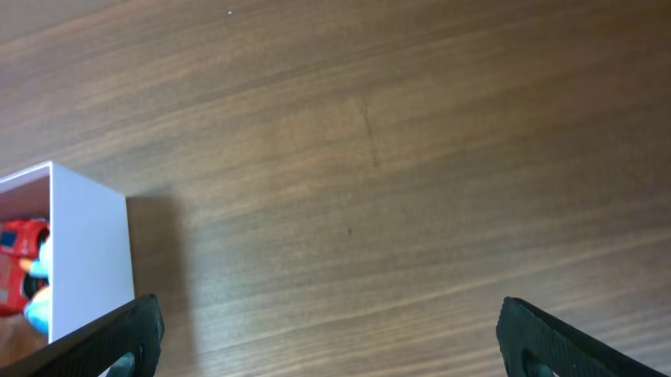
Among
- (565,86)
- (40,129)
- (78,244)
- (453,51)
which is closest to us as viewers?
(78,244)

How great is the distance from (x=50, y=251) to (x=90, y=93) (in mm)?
274

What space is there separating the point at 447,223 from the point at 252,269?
0.622 ft

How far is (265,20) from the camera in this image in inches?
17.58

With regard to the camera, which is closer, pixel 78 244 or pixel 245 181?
pixel 78 244

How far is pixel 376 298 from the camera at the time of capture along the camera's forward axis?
0.301 meters

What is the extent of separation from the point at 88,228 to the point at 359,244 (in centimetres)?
24.7

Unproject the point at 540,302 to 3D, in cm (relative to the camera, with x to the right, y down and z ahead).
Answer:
(17.3, 9.5, 28.0)

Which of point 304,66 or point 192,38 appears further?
point 192,38

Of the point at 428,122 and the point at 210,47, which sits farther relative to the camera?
the point at 210,47

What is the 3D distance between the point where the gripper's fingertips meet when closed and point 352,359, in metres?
0.222

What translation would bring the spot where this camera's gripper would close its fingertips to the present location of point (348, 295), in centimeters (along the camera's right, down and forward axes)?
(1.5, 6.3, 21.0)

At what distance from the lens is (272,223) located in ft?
1.121

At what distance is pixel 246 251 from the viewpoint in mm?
335

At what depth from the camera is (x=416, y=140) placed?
0.350 metres

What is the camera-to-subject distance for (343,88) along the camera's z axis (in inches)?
15.29

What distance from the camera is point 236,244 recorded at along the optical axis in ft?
1.111

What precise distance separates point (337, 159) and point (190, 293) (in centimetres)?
19.6

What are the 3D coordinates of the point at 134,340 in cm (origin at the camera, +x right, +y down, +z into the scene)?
(-4.8, 3.7, 8.2)

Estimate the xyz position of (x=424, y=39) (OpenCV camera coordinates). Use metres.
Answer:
(0.107, -0.174, 0.397)

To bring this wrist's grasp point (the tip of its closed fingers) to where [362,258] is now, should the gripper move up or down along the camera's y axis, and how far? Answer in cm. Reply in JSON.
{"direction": "down", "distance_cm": 3.1}

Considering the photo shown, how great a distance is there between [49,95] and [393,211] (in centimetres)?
48.6

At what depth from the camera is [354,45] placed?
0.409m

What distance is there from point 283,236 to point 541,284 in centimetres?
23.2

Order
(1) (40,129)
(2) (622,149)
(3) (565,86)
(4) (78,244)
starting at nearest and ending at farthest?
(4) (78,244) < (2) (622,149) < (3) (565,86) < (1) (40,129)

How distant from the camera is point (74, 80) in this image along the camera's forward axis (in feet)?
1.518

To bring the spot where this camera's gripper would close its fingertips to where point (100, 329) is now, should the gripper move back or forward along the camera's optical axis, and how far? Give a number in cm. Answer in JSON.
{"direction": "back", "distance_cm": 2.4}
